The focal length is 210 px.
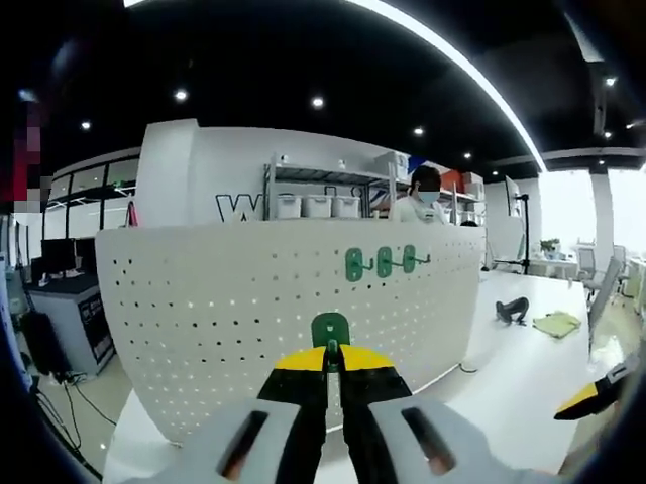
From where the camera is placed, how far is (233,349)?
0.722 feet

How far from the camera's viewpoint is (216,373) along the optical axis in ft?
0.690

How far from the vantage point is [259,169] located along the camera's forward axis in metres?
2.489

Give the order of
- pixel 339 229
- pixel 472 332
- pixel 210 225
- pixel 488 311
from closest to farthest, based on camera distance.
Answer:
pixel 210 225
pixel 339 229
pixel 472 332
pixel 488 311

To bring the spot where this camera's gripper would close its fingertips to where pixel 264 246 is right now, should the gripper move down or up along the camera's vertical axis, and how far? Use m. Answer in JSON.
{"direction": "up", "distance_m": 0.051}

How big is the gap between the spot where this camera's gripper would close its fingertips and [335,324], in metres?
0.010

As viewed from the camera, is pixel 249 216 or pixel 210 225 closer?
pixel 210 225

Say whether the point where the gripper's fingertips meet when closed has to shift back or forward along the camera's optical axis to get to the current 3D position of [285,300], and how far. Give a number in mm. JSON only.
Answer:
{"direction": "forward", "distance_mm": 119}

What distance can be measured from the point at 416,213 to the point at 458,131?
2.628 metres

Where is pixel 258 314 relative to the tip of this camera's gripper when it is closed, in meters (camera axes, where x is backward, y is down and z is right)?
(-0.108, 0.028, -0.078)

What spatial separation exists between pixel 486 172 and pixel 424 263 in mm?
5857

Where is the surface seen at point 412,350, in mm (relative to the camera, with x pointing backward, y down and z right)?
(-342, 193, 157)

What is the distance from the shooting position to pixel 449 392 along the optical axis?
1.118 ft

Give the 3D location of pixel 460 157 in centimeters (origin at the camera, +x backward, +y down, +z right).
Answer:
(-374.8, -196.3, 292.5)

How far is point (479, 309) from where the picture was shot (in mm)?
789

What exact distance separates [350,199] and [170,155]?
2.203m

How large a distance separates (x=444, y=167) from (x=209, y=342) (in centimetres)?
509.7

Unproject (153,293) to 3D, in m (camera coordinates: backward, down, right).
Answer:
(-0.179, 0.054, -0.199)

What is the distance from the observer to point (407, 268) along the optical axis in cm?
31.8

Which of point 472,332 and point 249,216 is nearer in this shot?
point 472,332

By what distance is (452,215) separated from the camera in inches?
127.18

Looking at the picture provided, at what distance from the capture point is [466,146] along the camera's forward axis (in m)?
3.279

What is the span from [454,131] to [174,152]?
4.232m

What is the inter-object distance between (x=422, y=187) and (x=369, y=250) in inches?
63.05

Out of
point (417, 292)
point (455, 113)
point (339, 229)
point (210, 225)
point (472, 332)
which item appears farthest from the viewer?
point (455, 113)

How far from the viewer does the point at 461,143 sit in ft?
10.525

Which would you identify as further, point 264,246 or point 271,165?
point 271,165
